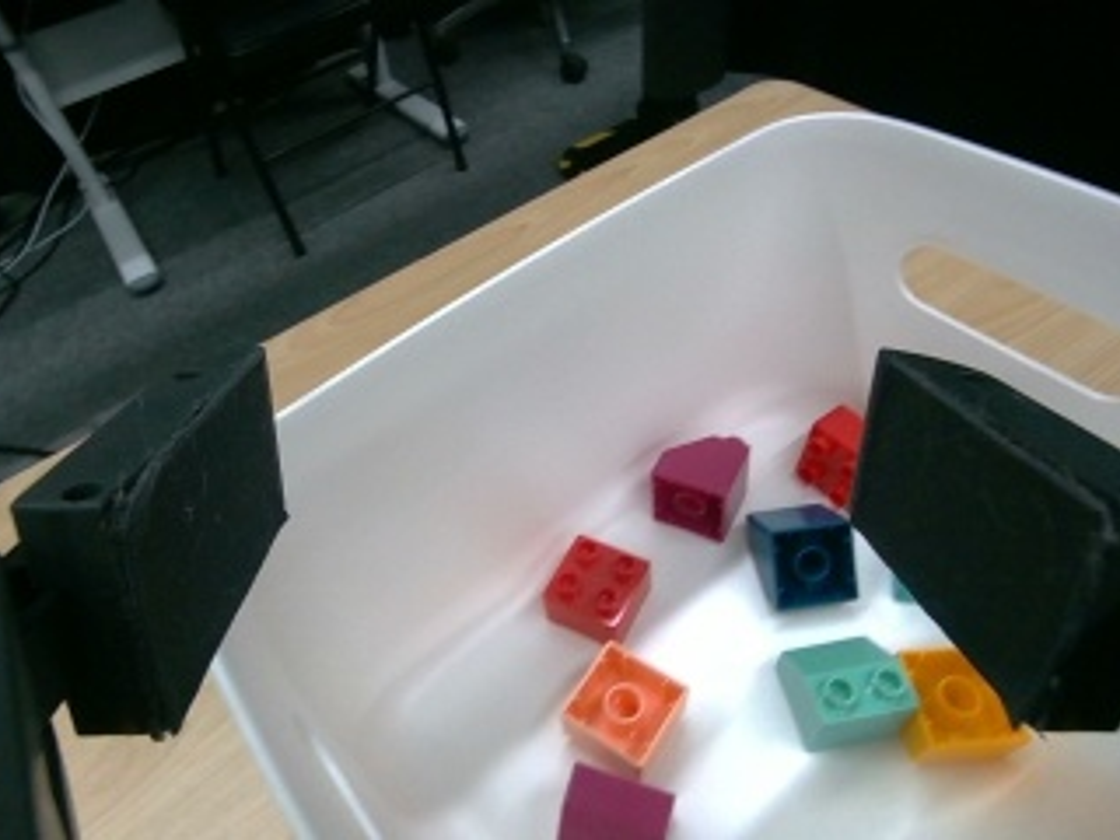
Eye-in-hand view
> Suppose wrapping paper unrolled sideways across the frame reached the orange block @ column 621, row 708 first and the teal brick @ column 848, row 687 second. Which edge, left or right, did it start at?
left
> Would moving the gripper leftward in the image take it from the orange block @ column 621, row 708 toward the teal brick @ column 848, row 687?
no
